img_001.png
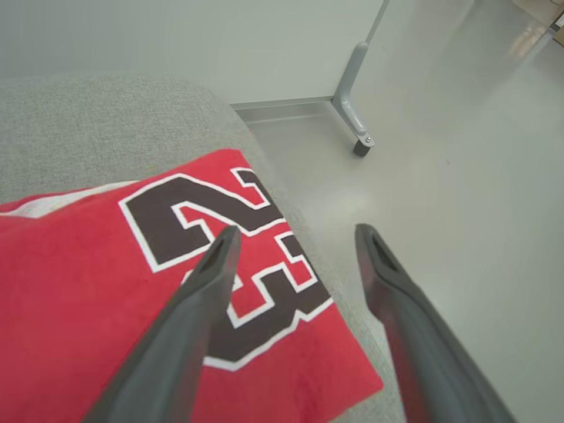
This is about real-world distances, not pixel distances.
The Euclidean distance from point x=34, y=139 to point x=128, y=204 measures 0.123 m.
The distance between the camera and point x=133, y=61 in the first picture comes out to 0.559 m.
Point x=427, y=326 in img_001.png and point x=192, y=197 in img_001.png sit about 0.137 m from each other.
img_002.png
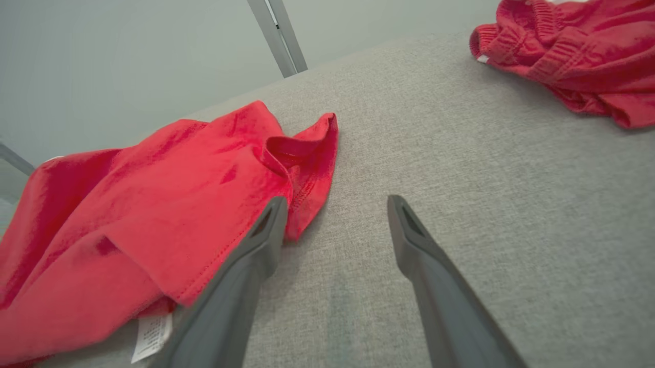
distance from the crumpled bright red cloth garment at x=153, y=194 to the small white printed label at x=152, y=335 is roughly 0.108 m
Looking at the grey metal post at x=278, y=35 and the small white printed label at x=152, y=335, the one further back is the grey metal post.
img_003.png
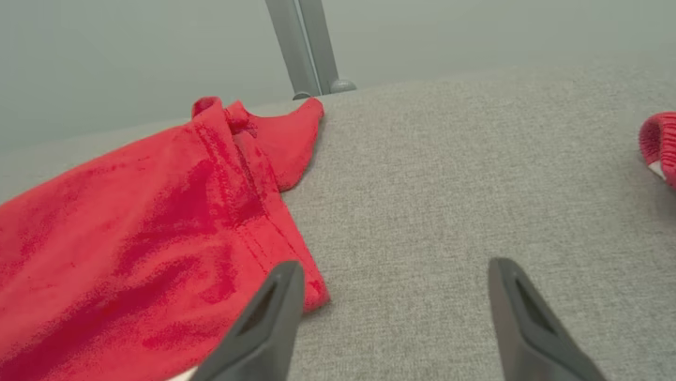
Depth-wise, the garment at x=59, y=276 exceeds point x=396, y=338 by 0.034 m.
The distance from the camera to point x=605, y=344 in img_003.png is 0.161 m.
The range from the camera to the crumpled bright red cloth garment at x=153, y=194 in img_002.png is 0.208 m.
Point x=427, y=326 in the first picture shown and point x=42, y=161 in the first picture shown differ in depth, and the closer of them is point x=427, y=326 in the first picture shown.
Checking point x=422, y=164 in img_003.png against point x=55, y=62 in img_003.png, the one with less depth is point x=422, y=164 in img_003.png.
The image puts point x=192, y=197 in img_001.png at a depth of 0.167 m.
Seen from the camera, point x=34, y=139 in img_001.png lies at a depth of 0.208 m.
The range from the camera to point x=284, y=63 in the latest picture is 0.718 m.
